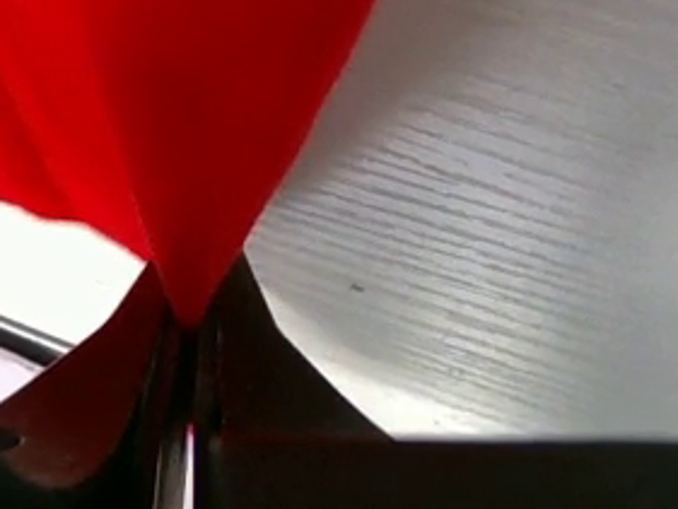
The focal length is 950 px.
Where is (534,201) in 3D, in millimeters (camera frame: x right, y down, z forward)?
(25, -7, 124)

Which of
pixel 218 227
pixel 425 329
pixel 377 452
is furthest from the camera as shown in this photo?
pixel 425 329

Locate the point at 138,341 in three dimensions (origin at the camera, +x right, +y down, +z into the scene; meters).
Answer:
(-0.021, 0.009, 0.099)

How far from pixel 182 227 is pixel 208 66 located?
2.5cm

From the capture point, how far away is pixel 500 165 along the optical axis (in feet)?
0.396

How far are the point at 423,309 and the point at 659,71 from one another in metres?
0.063

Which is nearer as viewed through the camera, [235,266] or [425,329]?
[235,266]

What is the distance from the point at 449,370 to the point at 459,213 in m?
0.044

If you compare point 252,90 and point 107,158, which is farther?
point 107,158

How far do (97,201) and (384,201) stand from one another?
2.00 inches

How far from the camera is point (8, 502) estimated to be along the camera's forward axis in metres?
0.040

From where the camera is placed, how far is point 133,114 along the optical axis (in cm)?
12.5

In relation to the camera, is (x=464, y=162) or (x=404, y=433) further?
(x=404, y=433)

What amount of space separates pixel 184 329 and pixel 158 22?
0.037 m

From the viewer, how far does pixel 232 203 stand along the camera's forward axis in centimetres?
12.9

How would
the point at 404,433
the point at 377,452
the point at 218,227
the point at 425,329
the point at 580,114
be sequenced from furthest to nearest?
1. the point at 404,433
2. the point at 425,329
3. the point at 218,227
4. the point at 580,114
5. the point at 377,452

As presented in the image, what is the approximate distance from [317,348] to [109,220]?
0.046 meters

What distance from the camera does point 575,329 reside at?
0.474ft

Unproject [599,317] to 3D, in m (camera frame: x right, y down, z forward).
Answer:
(0.037, 0.009, 0.140)

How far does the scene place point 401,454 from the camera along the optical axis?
0.035 metres

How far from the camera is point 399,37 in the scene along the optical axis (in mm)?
108

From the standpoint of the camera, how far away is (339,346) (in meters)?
0.174

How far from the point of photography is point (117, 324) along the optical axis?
10.5 centimetres
